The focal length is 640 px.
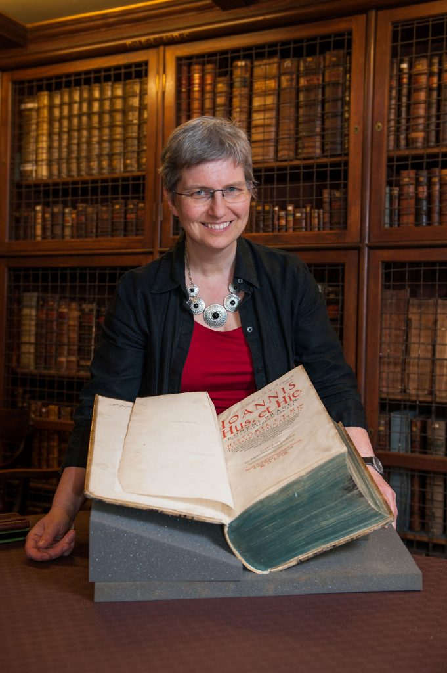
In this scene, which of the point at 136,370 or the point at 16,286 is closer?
the point at 136,370

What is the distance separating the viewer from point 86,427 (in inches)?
44.4

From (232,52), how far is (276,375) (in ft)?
5.74

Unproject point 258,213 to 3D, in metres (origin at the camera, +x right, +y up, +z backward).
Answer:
(0.15, 0.50, -2.61)

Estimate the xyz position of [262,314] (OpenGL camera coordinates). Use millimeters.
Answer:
(87, 50, -1433)

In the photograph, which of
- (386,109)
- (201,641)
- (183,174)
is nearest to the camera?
(201,641)

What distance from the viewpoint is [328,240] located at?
2404 millimetres

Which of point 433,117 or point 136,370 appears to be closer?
point 136,370

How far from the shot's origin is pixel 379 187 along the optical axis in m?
2.32

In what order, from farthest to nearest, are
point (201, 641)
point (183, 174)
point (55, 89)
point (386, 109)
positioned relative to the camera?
point (55, 89)
point (386, 109)
point (183, 174)
point (201, 641)

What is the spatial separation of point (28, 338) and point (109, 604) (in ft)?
8.20

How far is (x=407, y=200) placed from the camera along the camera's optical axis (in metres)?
2.37

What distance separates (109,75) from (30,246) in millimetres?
875

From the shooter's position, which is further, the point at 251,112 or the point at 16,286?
the point at 16,286

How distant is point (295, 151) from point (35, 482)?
6.35 ft

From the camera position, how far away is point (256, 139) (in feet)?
8.43

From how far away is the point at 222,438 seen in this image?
0.87 metres

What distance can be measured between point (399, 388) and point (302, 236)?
2.25 ft

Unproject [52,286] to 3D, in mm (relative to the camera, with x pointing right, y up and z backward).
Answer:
(-871, 255, -3232)

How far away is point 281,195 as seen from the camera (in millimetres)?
2811

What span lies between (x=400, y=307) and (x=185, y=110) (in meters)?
1.21

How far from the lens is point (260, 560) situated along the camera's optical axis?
0.73m

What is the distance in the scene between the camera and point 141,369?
139cm
